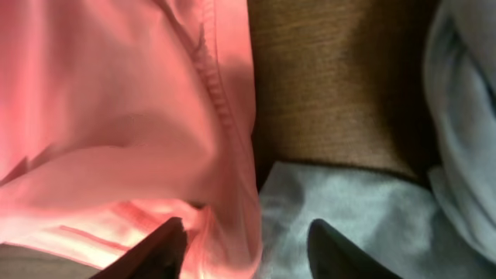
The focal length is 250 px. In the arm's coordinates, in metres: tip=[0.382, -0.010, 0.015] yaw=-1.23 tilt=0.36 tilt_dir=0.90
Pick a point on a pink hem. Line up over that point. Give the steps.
Pink hem: at (225, 155)
Where the gripper would land: (250, 218)
Error right in the picture: about -0.011 m
Error up in the picture: about 0.025 m
Picture right, in the arm's axes = (cos(yaw), sin(yaw)) = (cos(-1.23), sin(-1.23)) = (0.334, -0.942)
Picture up, in the arm's axes = (-sin(yaw), cos(yaw)) = (0.942, 0.334)
Move = error right * picture right + error up * picture up = -0.011 * (0.334, -0.942) + 0.025 * (0.942, 0.334) = (0.020, 0.019) m
Target = tip + move = (0.382, -0.010) + (0.020, 0.019) = (0.402, 0.009) m
Length of the move = sqrt(0.020^2 + 0.019^2) = 0.028 m
Lined up before moving (within 0.02 m)? 0.028 >= 0.02, so no
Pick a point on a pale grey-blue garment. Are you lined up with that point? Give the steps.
Pale grey-blue garment: at (341, 216)
Where the gripper would land: (250, 218)
Error right in the picture: about 0.037 m
Error up in the picture: about 0.001 m
Picture right, in the arm's axes = (cos(yaw), sin(yaw)) = (cos(-1.23), sin(-1.23)) = (0.334, -0.942)
Picture up, in the arm's axes = (-sin(yaw), cos(yaw)) = (0.942, 0.334)
Move = error right * picture right + error up * picture up = 0.037 * (0.334, -0.942) + 0.001 * (0.942, 0.334) = (0.013, -0.035) m
Target = tip + move = (0.382, -0.010) + (0.013, -0.035) = (0.395, -0.045) m
Length of the move = sqrt(0.013^2 + (-0.035)^2) = 0.037 m
Lined up (within 0.02 m)? 0.037 >= 0.02, so no
